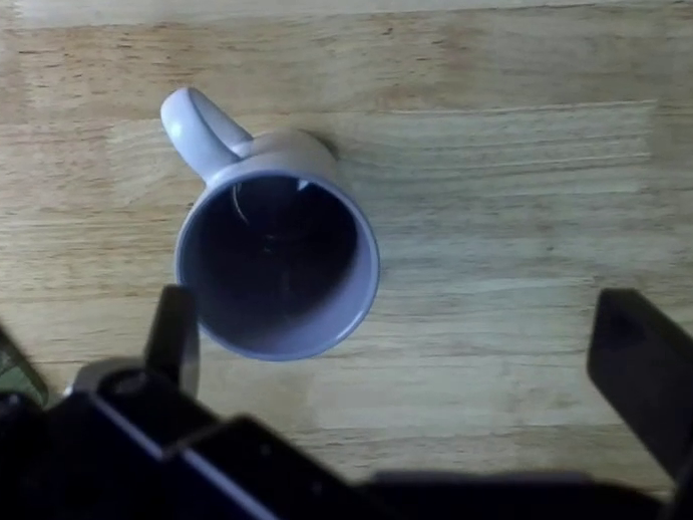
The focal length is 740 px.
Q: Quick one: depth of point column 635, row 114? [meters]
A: about 0.416 m
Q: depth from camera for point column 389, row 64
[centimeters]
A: about 39.7 cm
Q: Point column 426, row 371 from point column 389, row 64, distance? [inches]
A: about 7.5 in
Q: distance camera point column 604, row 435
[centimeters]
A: about 49.2 cm
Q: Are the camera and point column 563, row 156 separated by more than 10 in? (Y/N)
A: Y
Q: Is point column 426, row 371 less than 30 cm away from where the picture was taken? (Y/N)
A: N
